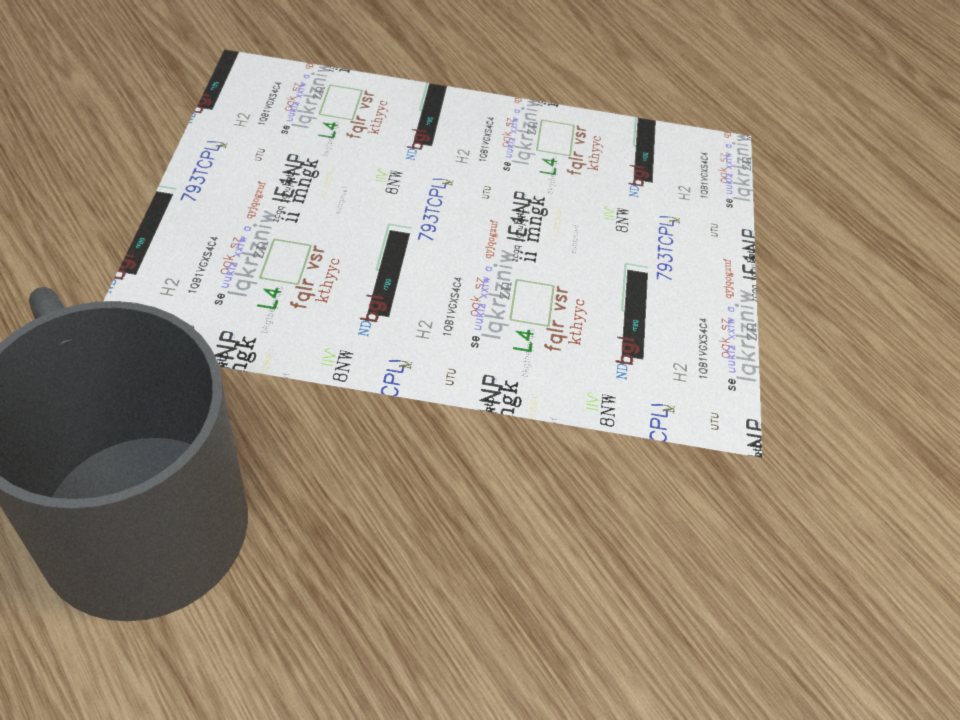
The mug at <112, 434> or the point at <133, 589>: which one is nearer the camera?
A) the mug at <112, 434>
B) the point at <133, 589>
B
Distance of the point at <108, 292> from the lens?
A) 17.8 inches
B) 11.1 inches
A
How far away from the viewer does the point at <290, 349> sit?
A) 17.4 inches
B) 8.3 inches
A
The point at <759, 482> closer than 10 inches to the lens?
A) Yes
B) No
B
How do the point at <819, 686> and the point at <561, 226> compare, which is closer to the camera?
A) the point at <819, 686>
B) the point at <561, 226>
A
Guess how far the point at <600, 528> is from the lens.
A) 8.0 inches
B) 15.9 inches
B
